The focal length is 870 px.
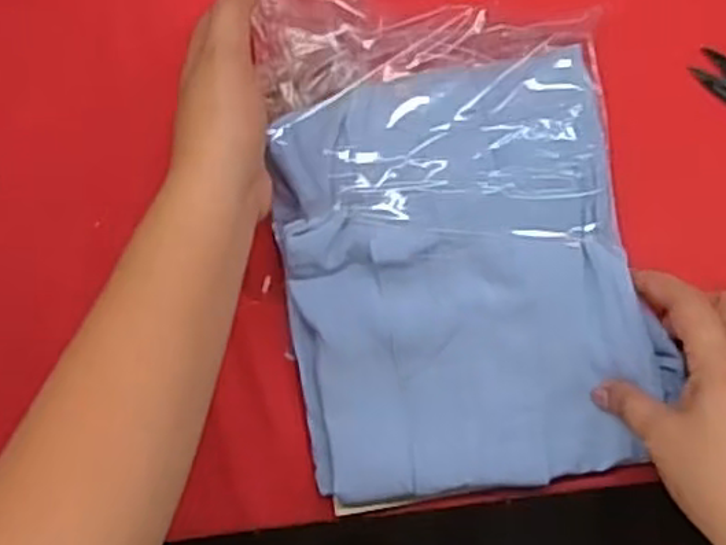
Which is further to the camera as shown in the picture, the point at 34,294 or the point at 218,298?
the point at 34,294

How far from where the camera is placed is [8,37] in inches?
22.47

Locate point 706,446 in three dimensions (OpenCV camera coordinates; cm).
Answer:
(17.5, 8.9, 45.7)

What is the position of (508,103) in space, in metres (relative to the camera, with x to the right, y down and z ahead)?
(0.084, -0.098, 0.507)

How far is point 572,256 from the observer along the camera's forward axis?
520mm

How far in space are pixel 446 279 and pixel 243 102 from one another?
160 millimetres

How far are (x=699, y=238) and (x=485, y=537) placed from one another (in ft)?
2.616

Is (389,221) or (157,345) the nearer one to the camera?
(157,345)

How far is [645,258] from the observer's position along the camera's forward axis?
611 mm

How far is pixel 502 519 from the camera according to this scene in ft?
4.183

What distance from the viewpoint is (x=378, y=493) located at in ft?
1.747

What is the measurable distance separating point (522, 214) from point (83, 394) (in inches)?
10.56

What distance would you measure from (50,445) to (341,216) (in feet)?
0.706

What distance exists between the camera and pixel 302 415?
564 mm

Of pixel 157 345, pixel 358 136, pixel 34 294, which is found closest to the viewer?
pixel 157 345

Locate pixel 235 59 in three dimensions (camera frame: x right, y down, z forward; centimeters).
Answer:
(-6.8, -11.3, 45.6)

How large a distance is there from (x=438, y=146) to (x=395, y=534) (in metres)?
0.945

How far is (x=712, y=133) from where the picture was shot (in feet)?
1.888

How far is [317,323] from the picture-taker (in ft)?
1.750

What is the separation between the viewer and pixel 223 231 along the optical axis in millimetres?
432

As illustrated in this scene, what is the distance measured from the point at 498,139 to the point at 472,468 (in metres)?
0.196

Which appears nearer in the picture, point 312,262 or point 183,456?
point 183,456

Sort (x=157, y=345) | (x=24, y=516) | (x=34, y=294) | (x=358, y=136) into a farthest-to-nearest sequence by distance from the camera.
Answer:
(x=34, y=294) → (x=358, y=136) → (x=157, y=345) → (x=24, y=516)
